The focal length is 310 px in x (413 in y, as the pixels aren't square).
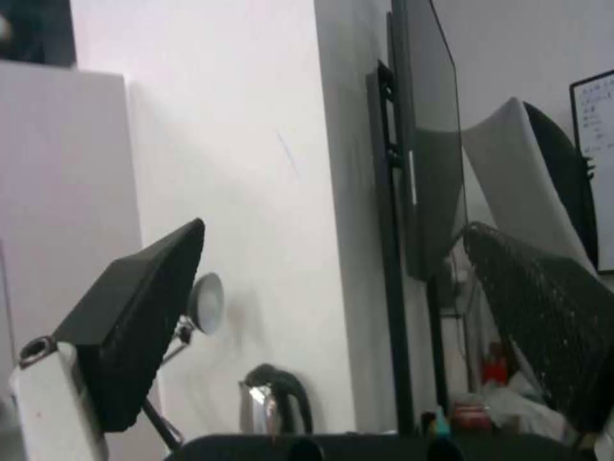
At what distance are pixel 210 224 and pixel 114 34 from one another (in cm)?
75.1

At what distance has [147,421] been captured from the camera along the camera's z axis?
3.906 feet

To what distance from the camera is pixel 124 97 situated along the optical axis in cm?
126.8

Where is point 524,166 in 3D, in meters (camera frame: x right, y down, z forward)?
(0.891, -0.198, 1.269)

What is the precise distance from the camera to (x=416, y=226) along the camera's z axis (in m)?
0.631

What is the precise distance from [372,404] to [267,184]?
1.821ft

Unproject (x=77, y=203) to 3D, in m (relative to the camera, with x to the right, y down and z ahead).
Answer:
(-0.827, -0.072, 1.099)

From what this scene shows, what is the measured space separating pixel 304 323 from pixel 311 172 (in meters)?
0.312

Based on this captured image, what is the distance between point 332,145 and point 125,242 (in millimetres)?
883

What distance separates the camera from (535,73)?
2363 mm

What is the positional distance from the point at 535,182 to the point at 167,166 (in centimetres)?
145.4

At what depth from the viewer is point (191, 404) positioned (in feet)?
3.773

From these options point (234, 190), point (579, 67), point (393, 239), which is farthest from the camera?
point (579, 67)

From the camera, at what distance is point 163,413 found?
1.241 meters

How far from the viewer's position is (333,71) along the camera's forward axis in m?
0.864

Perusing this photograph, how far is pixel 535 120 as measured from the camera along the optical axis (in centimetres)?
120.5

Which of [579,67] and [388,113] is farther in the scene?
[579,67]

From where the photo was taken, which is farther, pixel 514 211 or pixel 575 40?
pixel 575 40

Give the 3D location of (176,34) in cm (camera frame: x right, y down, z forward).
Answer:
(-45.4, -50.5, 106.0)

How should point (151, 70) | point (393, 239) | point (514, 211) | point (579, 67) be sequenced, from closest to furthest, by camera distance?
point (393, 239), point (151, 70), point (514, 211), point (579, 67)

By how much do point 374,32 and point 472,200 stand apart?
6.011 feet

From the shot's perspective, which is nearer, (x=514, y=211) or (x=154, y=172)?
(x=154, y=172)

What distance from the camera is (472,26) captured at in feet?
8.446
